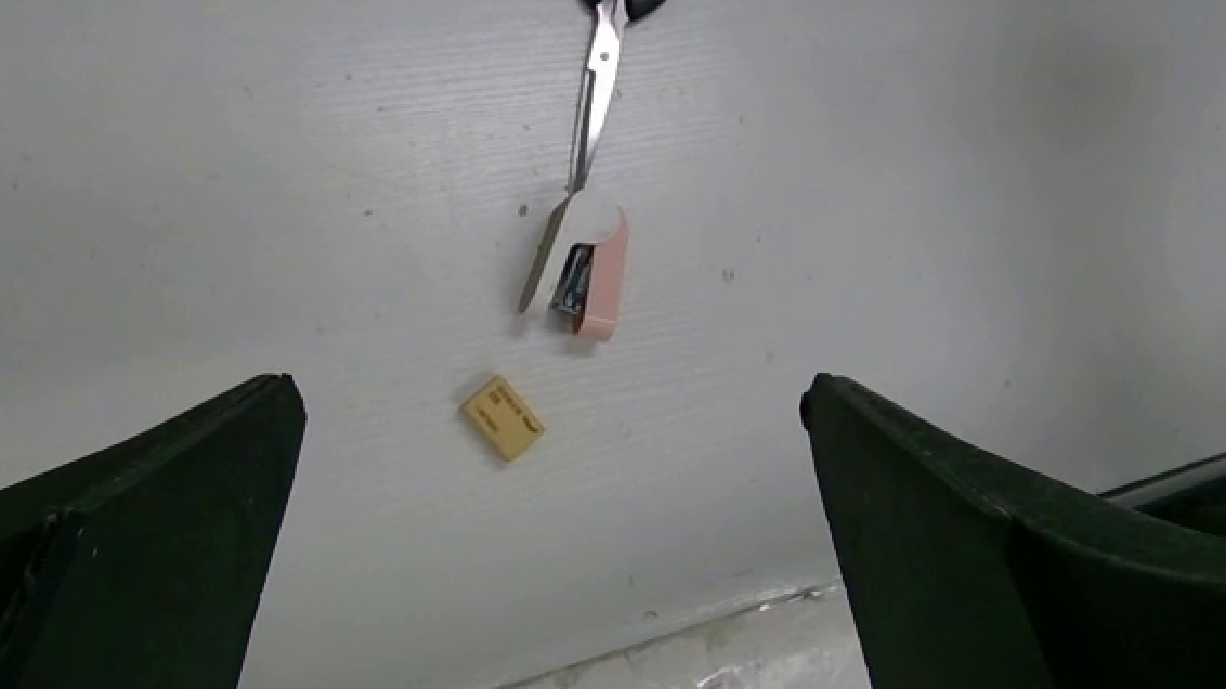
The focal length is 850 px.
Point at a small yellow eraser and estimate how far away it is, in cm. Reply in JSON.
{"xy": [497, 408], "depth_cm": 36.9}
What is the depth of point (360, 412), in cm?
36.2
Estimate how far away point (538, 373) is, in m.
0.387
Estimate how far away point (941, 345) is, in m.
0.457
